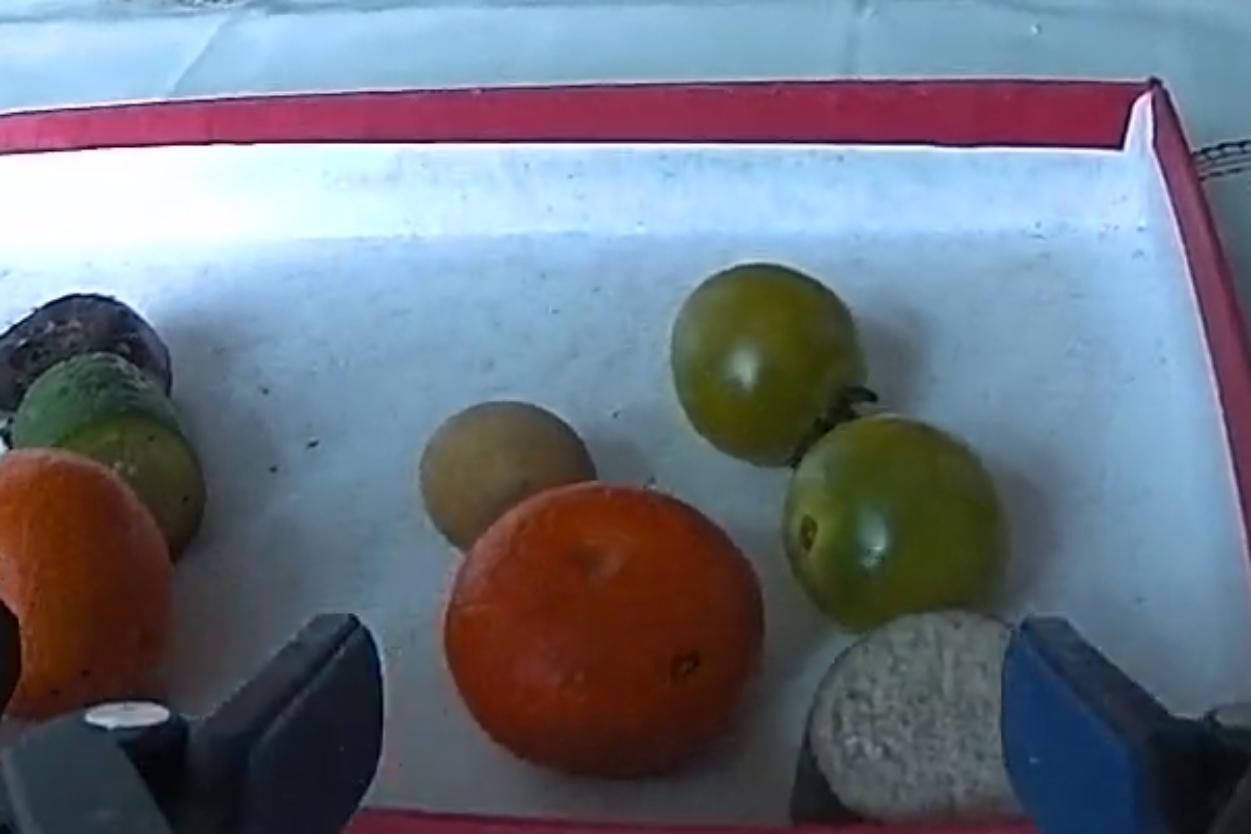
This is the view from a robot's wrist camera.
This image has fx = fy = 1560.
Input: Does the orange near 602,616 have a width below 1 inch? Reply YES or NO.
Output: NO
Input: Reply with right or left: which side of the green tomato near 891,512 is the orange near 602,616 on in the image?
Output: Left
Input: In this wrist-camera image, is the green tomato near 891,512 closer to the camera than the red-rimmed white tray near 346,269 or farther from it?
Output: Closer
